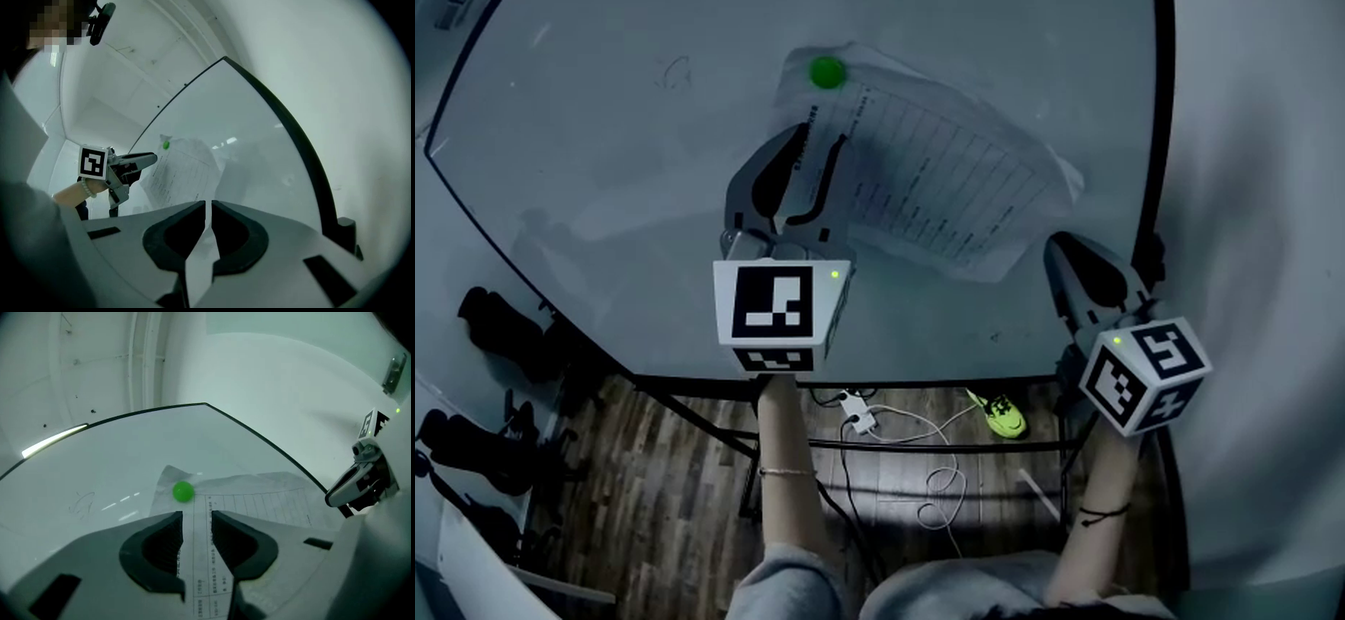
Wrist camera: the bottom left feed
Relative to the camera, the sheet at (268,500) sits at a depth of 6 in.
